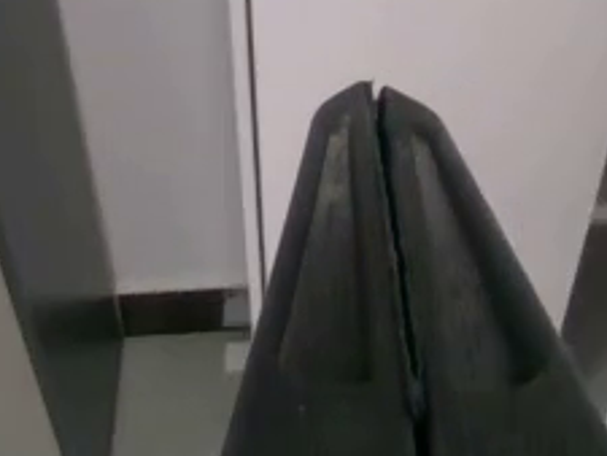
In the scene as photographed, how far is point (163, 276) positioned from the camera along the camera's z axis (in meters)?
0.784

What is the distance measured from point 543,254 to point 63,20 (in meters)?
0.357

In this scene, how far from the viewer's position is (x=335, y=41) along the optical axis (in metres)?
0.398

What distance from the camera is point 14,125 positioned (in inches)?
19.42

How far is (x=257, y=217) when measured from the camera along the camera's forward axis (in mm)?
483

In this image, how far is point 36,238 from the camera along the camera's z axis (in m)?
0.537

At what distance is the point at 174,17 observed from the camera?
1.994 feet

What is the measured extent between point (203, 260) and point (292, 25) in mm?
411

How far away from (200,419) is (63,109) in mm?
302

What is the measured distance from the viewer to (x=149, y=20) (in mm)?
608

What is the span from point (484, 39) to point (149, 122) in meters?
0.334

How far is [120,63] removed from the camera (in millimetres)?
632

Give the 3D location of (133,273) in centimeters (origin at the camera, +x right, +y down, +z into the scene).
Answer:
(-14.8, 3.9, 77.9)

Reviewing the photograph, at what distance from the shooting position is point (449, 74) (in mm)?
416

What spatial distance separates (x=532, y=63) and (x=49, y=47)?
31.6 cm

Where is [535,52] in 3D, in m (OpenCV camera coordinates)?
(0.110, -0.083, 0.412)

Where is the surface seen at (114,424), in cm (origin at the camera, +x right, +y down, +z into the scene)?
(-16.0, 16.5, 76.3)
